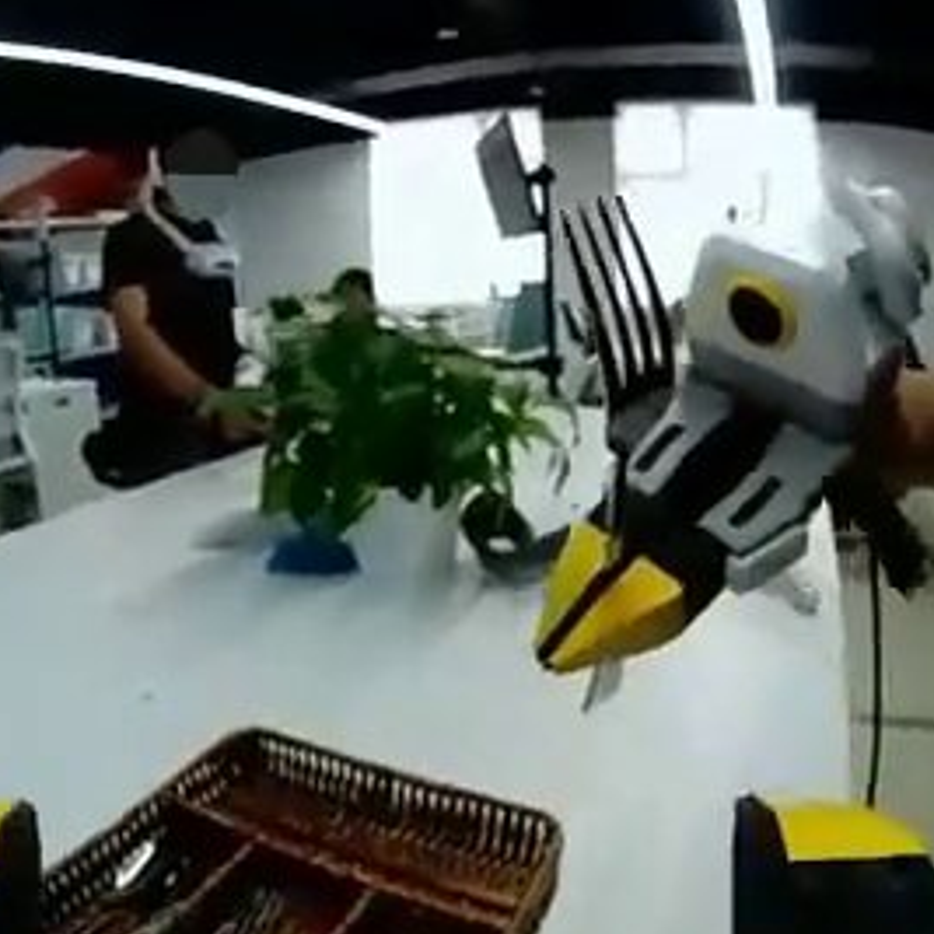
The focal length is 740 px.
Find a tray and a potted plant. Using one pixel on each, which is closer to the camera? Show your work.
Tray: at (327, 897), depth ≈ 39.4 cm
Potted plant: at (397, 425), depth ≈ 77.1 cm
Depths: 39.4 < 77.1
Closer to the camera: tray
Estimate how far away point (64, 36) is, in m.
3.446
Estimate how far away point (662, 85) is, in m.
4.158
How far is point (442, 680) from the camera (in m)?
0.682
